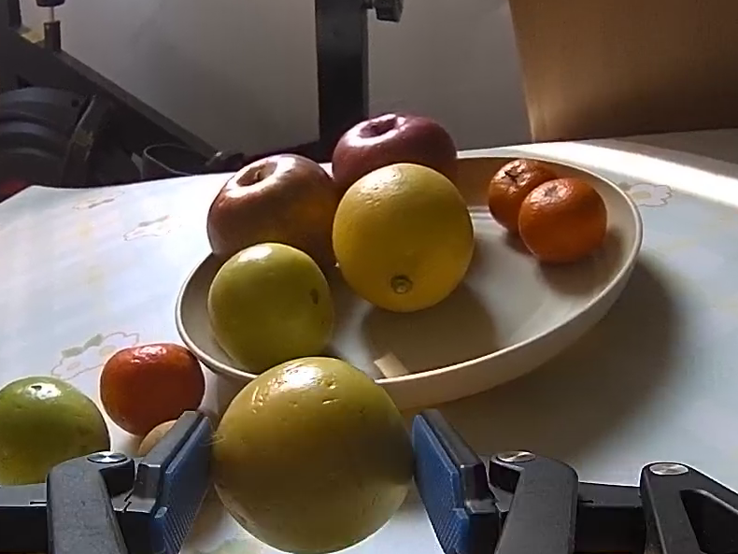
Suppose the yellow-green fruit at column 310, row 454 is moved to where the tangerine at column 565, row 218 now sits. Which way does it go in the image, right or left?
right

Taking horizontal pixel position as a number rising toward the right, does the tangerine at column 565, row 218 score lower than the yellow-green fruit at column 310, row 454?
no

Suppose the beige bowl at column 518, row 310 gets nudged to the left in the picture; would it end up more centred?
yes

In the OpenGL convention, where the camera looks down the negative z axis, which object has the more negative z value, the tangerine at column 565, row 218 or the yellow-green fruit at column 310, row 454?
the tangerine

